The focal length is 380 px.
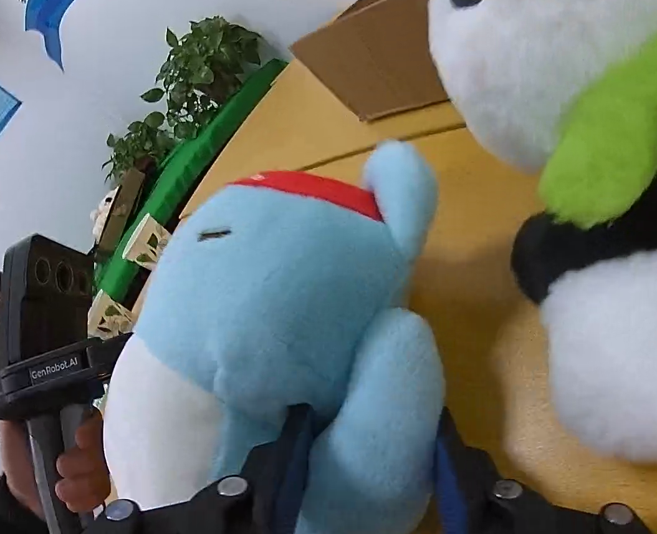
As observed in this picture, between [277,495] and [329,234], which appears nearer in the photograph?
[277,495]

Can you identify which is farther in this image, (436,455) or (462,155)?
(462,155)

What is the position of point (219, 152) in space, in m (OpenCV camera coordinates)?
(-0.345, -0.361, 1.138)

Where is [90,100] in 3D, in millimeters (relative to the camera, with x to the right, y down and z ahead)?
(-1484, -1063, 1888)

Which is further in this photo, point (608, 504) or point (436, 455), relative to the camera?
point (436, 455)

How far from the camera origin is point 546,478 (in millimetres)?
83

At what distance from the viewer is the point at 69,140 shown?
1851 millimetres

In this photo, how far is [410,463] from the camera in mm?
87

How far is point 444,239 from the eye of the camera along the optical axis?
0.165m

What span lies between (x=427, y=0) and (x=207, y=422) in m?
0.224

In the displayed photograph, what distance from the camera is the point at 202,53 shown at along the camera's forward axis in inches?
42.32

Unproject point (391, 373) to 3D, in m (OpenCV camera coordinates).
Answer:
(0.017, 0.028, 0.099)

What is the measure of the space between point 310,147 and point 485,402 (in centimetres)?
28.3

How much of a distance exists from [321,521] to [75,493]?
0.183 meters

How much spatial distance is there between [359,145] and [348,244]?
0.593 feet

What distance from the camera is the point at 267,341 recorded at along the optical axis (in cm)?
10.2

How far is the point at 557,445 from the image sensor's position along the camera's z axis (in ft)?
0.283

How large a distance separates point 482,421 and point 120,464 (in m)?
0.119

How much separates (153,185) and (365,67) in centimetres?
149.5

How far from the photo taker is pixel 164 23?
119.8 cm

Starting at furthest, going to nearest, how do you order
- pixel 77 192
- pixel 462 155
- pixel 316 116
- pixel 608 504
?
1. pixel 77 192
2. pixel 316 116
3. pixel 462 155
4. pixel 608 504

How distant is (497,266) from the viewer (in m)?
0.139

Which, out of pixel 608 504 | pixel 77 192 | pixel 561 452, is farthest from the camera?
pixel 77 192
